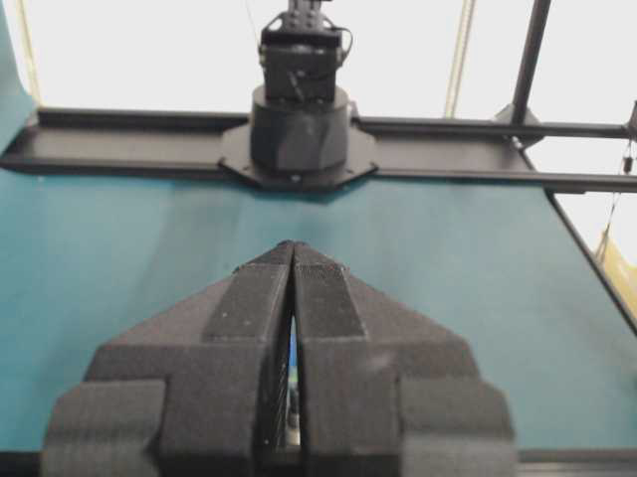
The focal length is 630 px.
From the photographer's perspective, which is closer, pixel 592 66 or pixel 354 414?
pixel 354 414

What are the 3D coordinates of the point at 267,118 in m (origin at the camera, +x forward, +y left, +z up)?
(0.726, 0.045, 0.133)

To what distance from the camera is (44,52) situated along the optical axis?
1.52 metres

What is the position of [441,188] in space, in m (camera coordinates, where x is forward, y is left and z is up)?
(0.801, -0.170, 0.059)

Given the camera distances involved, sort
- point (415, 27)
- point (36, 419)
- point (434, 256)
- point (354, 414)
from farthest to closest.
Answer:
point (415, 27) → point (434, 256) → point (36, 419) → point (354, 414)

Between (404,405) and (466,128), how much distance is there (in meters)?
0.93

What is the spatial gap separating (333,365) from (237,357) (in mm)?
11

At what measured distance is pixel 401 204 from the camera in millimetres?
756

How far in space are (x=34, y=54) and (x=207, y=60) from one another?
0.41 metres

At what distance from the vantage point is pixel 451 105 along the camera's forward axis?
165.9cm

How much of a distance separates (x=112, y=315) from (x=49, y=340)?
56 mm

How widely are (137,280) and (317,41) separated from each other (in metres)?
0.31

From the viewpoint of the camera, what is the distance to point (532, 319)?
0.59m

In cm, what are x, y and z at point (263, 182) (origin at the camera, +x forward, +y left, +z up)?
(75.2, 5.2, 6.2)

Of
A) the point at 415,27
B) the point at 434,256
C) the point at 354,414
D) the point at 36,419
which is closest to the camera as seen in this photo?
the point at 354,414

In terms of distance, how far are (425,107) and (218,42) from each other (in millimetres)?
560

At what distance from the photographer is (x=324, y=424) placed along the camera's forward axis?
6.1 cm

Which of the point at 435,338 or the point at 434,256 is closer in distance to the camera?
the point at 435,338

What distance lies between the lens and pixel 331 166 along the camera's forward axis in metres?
0.78

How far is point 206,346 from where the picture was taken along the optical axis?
0.07 metres

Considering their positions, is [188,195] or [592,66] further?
[592,66]

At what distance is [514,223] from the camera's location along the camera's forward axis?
0.73 metres

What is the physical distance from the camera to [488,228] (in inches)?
28.41
